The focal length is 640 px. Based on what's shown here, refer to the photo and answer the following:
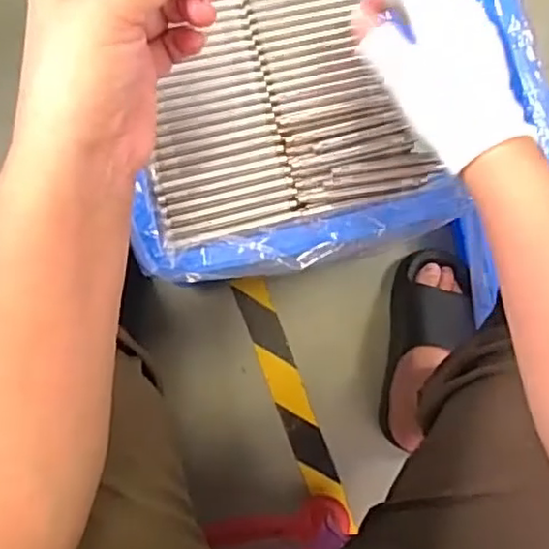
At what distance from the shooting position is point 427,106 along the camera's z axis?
0.370 meters

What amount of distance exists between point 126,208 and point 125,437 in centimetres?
16.7

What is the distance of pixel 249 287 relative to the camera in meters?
0.835

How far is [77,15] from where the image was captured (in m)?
0.258

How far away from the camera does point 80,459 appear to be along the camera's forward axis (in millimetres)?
312

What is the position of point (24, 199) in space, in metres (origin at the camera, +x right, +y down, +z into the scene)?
(-0.103, -0.031, 0.266)

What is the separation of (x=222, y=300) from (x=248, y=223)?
1.308ft

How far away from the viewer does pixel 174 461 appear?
45.8 centimetres

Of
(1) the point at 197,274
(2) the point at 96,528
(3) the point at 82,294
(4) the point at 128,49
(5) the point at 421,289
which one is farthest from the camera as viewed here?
(5) the point at 421,289

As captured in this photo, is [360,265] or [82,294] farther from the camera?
[360,265]

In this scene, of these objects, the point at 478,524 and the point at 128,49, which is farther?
the point at 478,524

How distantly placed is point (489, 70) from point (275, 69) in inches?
5.82

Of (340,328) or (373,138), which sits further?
(340,328)

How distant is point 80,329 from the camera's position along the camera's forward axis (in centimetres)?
29.5

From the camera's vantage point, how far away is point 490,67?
1.282ft

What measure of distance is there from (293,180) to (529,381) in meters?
0.198

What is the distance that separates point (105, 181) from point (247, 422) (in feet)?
1.945

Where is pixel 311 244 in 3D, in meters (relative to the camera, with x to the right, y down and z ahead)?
(0.024, -0.021, 0.426)

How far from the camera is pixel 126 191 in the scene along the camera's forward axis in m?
0.293

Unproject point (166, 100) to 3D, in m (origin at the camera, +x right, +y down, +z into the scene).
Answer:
(-0.074, -0.120, 0.434)

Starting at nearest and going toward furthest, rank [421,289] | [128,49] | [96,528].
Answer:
[128,49] < [96,528] < [421,289]

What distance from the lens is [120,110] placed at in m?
0.270

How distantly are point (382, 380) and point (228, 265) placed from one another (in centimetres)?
47.9
